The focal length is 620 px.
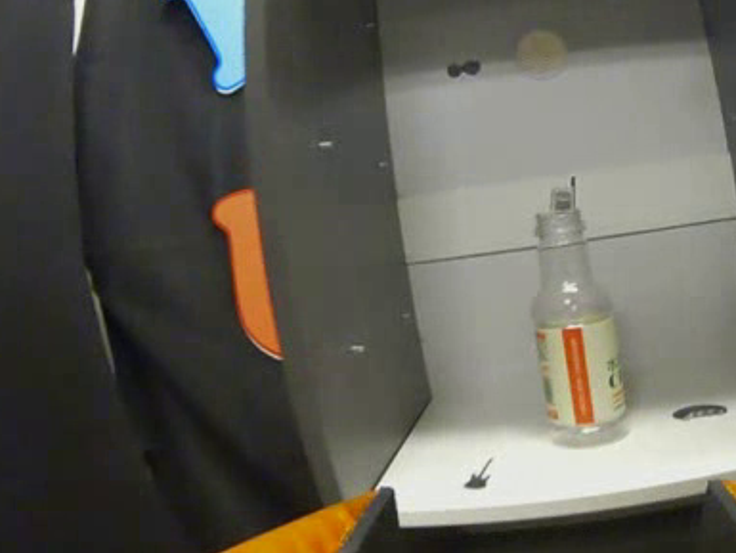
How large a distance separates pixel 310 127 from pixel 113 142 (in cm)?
69.9

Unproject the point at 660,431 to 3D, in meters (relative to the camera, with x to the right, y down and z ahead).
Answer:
(0.222, 0.146, 0.425)

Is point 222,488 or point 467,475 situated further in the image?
point 222,488

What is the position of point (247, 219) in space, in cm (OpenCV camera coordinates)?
(-19.1, -9.6, 92.9)

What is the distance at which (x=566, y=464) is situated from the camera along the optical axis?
418mm

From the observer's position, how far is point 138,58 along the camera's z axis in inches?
37.64

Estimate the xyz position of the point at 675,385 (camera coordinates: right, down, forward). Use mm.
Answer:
(286, 126, 515)

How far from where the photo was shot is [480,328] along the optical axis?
63.5cm

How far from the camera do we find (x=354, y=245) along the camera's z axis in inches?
19.12

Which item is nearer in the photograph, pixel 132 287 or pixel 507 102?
pixel 507 102

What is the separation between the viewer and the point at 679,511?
0.611 metres

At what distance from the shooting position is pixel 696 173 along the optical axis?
0.549 m

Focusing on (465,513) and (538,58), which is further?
(538,58)

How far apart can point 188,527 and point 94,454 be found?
9.83 inches

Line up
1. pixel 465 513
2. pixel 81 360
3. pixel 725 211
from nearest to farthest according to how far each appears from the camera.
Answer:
pixel 465 513, pixel 725 211, pixel 81 360

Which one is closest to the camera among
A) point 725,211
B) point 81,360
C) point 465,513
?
point 465,513

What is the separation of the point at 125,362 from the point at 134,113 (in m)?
0.469

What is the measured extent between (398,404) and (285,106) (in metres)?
0.310

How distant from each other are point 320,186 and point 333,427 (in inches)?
7.35

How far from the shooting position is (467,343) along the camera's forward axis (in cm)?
64.1

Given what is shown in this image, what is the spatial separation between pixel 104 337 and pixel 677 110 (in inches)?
37.55

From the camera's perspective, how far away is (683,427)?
1.375ft

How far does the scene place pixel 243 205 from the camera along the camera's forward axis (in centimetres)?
93.1
